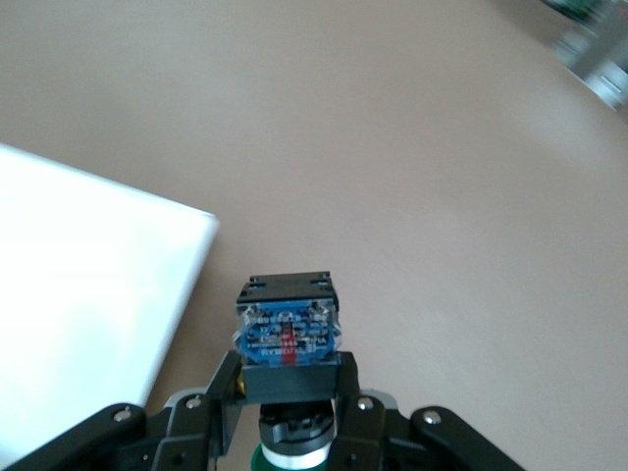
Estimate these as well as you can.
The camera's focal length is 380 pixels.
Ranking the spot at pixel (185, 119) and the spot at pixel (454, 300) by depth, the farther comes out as the spot at pixel (185, 119).
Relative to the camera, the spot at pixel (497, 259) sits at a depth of 365 millimeters.
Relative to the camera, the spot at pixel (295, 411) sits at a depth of 133 millimeters.
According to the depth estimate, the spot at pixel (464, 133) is 392 millimeters from the camera.
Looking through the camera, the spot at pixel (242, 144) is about 409 millimeters away.
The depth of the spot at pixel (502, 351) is 348 millimeters.
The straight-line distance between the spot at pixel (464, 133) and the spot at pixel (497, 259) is 133 millimeters.
